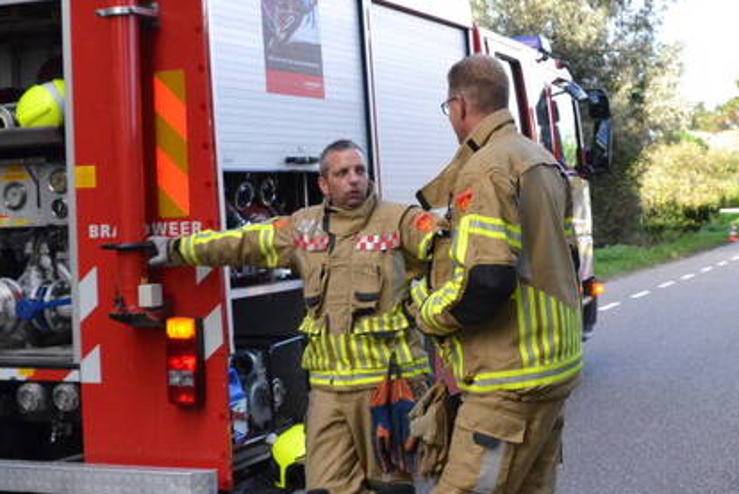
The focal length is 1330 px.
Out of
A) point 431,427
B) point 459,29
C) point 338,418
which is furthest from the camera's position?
point 459,29

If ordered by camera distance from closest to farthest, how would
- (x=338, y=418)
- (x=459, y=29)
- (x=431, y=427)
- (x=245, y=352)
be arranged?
(x=431, y=427)
(x=338, y=418)
(x=245, y=352)
(x=459, y=29)

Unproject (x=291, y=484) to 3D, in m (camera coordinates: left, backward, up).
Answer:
(0.33, -5.78, -1.02)

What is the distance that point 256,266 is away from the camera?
5.39 m

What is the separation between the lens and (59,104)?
230 inches

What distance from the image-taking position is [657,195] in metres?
36.1

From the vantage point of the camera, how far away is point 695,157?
133 feet

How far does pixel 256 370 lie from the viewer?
19.7ft

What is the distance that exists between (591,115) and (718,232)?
27.4m

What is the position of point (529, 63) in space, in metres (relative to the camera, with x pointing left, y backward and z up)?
(-1.29, -10.71, 1.49)

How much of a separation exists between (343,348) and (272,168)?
1309mm

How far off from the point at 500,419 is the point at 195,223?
6.38 feet

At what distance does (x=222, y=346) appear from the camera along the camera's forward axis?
5.51 m

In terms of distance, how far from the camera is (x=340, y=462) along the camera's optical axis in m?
4.99

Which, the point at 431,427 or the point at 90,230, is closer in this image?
the point at 431,427

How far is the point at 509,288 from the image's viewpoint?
12.8 ft

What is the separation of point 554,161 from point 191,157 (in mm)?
1853

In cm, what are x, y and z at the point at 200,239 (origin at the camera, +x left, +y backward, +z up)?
(65, -520, 3)

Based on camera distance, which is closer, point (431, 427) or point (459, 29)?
point (431, 427)

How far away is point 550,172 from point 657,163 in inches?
1323

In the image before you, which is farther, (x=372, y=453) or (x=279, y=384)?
(x=279, y=384)

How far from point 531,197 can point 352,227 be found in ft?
3.46

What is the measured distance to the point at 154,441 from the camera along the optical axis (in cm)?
559
